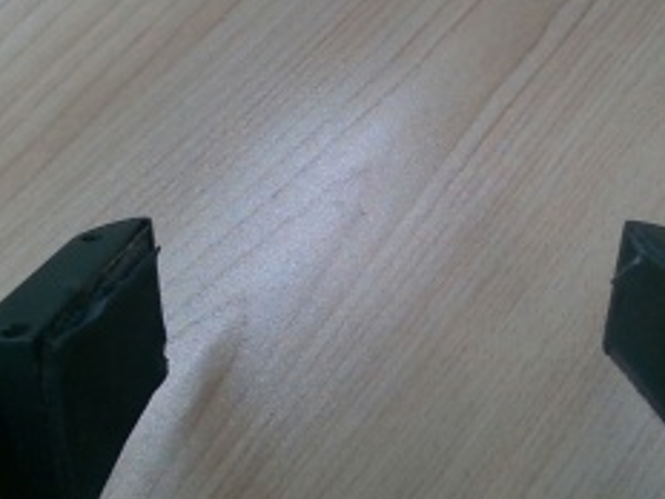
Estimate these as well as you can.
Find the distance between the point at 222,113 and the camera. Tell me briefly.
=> Looking through the camera, the point at 222,113 is about 0.147 metres away.
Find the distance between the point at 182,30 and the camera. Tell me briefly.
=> Looking through the camera, the point at 182,30 is about 0.156 metres away.
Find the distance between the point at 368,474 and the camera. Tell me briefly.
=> Looking through the camera, the point at 368,474 is about 0.119 metres away.
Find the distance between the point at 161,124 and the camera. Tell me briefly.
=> Looking through the camera, the point at 161,124 is about 0.146 metres away.
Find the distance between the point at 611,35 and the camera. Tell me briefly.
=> Looking through the camera, the point at 611,35 is about 0.157 metres away.
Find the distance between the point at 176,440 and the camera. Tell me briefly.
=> Looking through the camera, the point at 176,440 is about 0.121 metres away.
